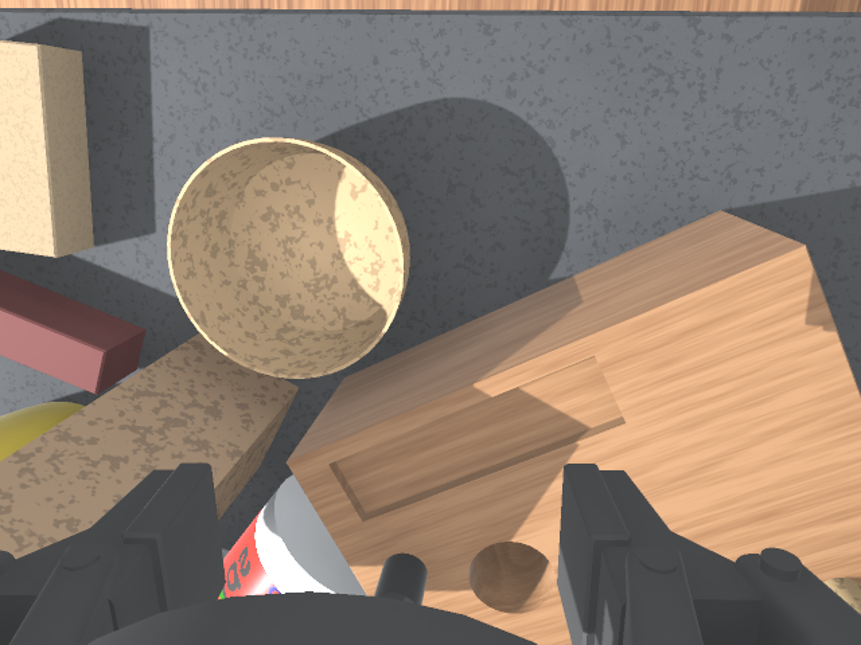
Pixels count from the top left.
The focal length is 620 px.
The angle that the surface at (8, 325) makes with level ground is 0°.
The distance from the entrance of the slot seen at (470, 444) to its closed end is 0.2 inches.
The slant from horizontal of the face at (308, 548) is 90°.
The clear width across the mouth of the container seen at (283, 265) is 3.3 inches.
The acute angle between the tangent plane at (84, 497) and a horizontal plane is 90°.
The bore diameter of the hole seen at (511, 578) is 1.1 inches.
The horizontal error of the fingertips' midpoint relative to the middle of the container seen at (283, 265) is 2.5 inches.
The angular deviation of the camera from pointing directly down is 19°.
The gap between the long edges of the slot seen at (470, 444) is 0.9 inches.
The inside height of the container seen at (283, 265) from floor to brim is 1.5 inches.
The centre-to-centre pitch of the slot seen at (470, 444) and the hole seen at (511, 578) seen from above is 2.0 inches.
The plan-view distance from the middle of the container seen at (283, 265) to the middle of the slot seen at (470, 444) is 3.3 inches.
